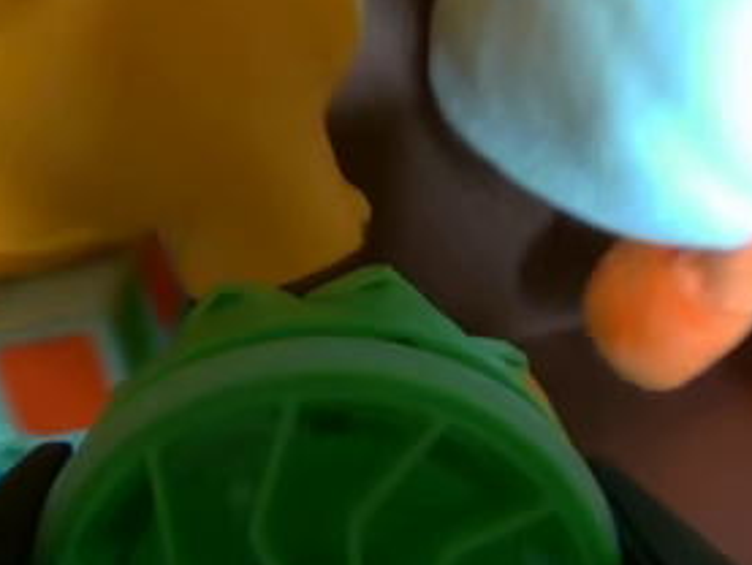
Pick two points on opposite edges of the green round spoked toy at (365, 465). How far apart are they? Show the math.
Real span ~ 4.2 cm
Edge pixels: (69, 465), (585, 465)
Span in pixels = 585 - 69 = 516 px
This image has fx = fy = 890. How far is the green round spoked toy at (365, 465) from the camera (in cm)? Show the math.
Distance from the camera = focal length * real span / span in pixels = 890 * 4.2 / 516 = 7.2 cm
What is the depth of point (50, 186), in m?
0.118
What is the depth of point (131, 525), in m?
0.072
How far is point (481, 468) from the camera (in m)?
0.072
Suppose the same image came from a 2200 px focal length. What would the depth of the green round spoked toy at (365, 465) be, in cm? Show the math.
Distance from the camera = focal length * real span / span in pixels = 2200 * 4.2 / 516 = 17.9 cm
